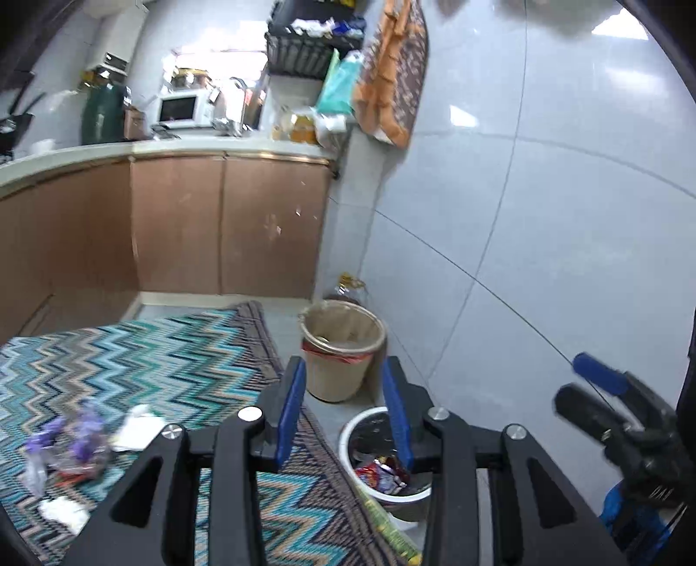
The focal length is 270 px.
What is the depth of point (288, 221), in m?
1.112
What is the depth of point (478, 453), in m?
0.062
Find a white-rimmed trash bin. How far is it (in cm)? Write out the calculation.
Location: (344, 335)
Edges: (339, 300), (349, 397)
Size in the image = √((349 - 339)² + (397 - 300)²) = 98 px
Physical size ≈ 34.7 cm
Distance = focal length · physical size / size in the image = 270 · 34.7 / 98 = 95.6 cm
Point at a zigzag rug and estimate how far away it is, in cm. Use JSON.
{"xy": [196, 368], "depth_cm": 33.6}
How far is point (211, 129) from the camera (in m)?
1.198
